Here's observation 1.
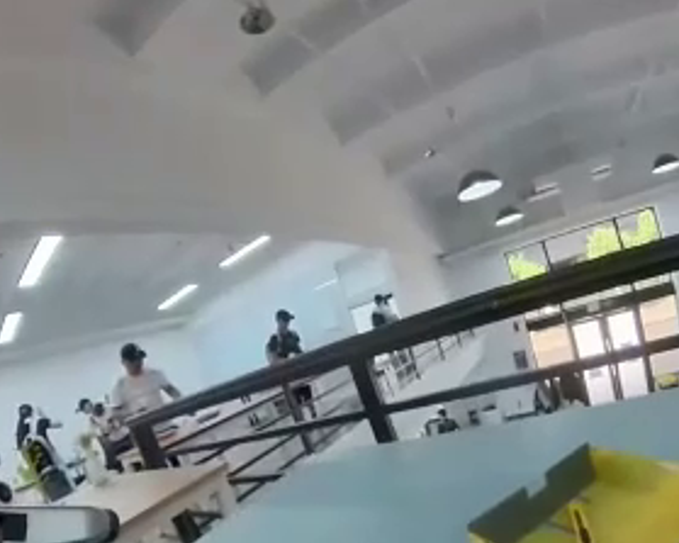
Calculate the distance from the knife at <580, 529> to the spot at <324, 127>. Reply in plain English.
Straight-line distance, the knife at <580, 529> to the spot at <324, 127>: 485 centimetres.

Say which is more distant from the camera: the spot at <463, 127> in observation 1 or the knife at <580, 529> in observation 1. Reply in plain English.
Of the spot at <463, 127> in observation 1 and the knife at <580, 529> in observation 1, the more distant from the viewpoint is the spot at <463, 127> in observation 1.

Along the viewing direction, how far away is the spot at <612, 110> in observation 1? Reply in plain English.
The depth at the spot at <612, 110> in observation 1 is 449 centimetres.

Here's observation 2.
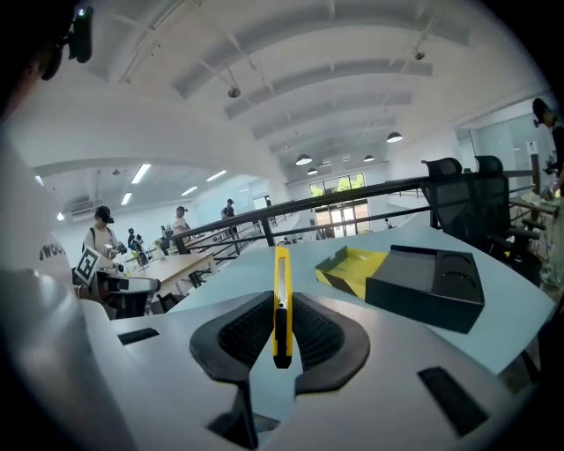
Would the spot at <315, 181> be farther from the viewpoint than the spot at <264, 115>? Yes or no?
Yes.

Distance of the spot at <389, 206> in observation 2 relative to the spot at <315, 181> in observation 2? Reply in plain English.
The spot at <315, 181> in observation 2 and the spot at <389, 206> in observation 2 sit about 395 centimetres from each other.

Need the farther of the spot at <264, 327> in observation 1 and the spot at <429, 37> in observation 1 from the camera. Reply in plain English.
For the spot at <264, 327> in observation 1 versus the spot at <429, 37> in observation 1, the deeper object is the spot at <264, 327> in observation 1.

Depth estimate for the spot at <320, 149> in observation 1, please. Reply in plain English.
Along the camera's viewing axis, the spot at <320, 149> in observation 1 is 452 centimetres out.

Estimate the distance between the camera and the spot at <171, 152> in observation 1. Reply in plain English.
Looking through the camera, the spot at <171, 152> in observation 1 is about 294 centimetres away.

